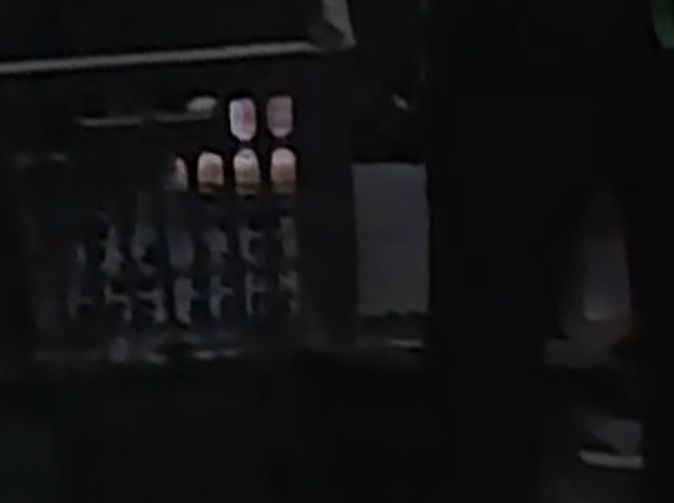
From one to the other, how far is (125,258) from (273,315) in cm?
14.8

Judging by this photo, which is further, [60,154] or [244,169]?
[244,169]

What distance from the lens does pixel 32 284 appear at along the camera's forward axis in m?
1.15

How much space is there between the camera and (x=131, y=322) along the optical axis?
3.878 ft

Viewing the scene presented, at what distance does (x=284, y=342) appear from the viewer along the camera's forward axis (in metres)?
1.28

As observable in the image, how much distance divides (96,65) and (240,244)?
0.894ft

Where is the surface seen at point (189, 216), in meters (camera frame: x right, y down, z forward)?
(-0.129, -0.031, 1.185)

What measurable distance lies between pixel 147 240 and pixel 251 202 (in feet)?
0.37

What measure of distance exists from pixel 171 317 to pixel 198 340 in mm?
31

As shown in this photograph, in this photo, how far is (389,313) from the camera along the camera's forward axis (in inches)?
68.46

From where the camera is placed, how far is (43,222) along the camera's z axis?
3.775 ft

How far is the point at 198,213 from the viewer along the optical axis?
3.888ft

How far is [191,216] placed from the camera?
3.892 ft

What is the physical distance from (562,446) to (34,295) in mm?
914

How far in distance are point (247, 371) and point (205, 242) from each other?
0.12 metres

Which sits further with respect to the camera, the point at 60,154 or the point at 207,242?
the point at 207,242

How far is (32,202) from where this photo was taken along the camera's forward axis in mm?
1127

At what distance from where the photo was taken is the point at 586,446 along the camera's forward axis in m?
1.85

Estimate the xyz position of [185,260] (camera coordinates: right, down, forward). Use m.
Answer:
(-0.133, 0.008, 1.184)

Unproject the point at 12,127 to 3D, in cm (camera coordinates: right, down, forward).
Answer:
(-25.7, -9.8, 106.2)
